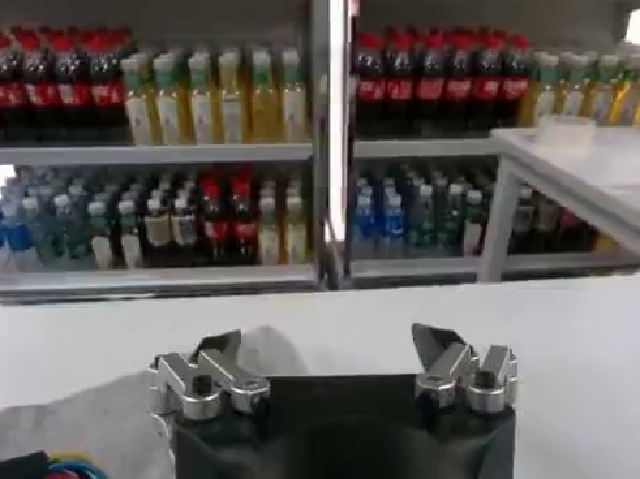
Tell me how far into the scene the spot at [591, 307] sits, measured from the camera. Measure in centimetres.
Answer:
33.7
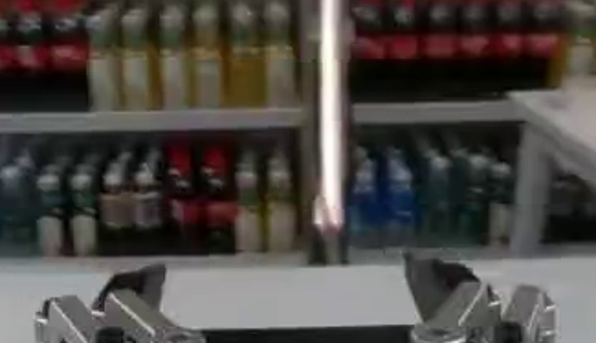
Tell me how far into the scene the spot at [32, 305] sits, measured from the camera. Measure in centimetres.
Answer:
48.3
